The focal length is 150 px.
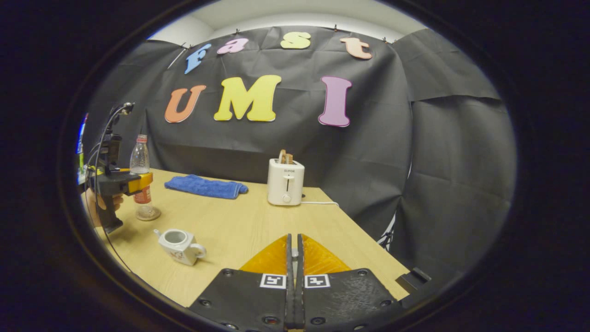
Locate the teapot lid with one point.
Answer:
(293, 252)

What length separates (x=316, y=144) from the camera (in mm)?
698

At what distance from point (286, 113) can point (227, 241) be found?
63.6 cm

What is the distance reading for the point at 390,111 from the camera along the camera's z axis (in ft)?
1.801

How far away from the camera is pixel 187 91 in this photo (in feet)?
2.019

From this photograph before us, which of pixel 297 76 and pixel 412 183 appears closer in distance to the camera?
pixel 412 183

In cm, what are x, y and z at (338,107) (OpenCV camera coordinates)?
(21.7, -37.7, 60.7)

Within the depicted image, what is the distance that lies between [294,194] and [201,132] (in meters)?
0.617

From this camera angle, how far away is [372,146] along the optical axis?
64.2 centimetres

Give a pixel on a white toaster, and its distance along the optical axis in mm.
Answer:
(286, 186), 520 mm

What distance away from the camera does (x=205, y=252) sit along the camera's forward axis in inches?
7.44

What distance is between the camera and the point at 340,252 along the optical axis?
0.275 metres

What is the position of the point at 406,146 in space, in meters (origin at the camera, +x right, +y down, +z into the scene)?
(0.543, -0.180, 0.555)

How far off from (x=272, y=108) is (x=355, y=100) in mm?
398

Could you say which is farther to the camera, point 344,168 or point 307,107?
point 344,168

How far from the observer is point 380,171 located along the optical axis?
655 mm

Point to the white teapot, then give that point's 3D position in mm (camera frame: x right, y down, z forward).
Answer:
(177, 244), at (-172, 111, 158)

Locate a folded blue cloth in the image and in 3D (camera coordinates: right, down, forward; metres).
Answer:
(205,186), at (-0.360, 0.031, 0.564)

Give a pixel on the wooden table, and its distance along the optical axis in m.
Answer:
(240, 226), 0.361 m

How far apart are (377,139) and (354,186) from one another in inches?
11.30

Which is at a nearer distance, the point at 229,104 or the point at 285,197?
the point at 285,197

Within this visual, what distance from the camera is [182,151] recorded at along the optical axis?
27.11 inches
